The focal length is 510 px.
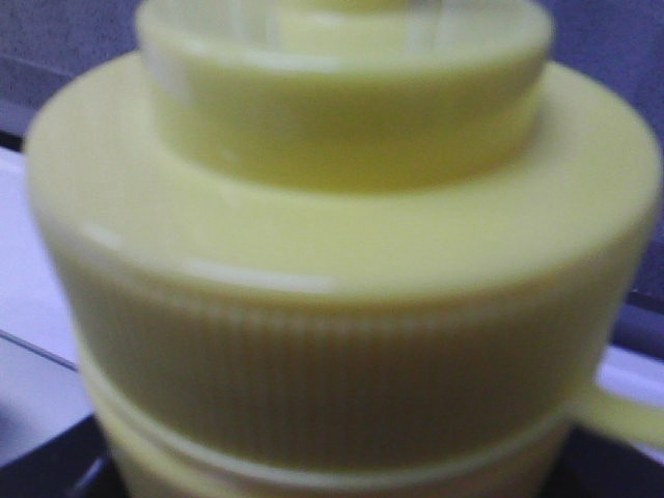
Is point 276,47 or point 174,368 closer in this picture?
point 174,368

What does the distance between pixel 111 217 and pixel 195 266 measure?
2.1 cm

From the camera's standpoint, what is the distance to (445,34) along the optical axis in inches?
6.45

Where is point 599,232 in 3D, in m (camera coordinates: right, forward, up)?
(0.085, 0.163, 0.001)

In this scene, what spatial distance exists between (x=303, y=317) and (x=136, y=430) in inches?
1.19

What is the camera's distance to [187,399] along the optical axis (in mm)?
74

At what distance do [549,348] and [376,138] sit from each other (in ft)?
0.187

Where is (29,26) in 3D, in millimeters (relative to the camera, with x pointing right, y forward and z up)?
(-235, 403, 165)

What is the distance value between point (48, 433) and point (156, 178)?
0.205 meters

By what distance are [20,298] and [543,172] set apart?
340mm

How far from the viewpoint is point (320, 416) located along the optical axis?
0.073m

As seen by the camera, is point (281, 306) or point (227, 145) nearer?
point (281, 306)

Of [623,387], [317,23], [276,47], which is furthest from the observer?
[623,387]

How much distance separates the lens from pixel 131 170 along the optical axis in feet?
0.323

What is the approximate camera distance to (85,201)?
9.2cm

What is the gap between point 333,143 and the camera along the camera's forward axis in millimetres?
99

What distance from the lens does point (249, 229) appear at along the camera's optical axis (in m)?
0.085

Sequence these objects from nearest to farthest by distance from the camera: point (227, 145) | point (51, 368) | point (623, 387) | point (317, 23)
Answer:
point (227, 145), point (317, 23), point (51, 368), point (623, 387)

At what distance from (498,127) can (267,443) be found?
96 millimetres

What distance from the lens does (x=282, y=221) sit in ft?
0.285

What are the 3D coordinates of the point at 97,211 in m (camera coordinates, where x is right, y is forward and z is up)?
(-0.040, 0.089, 0.005)

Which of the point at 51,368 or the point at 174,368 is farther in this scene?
the point at 51,368

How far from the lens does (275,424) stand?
7.2 centimetres
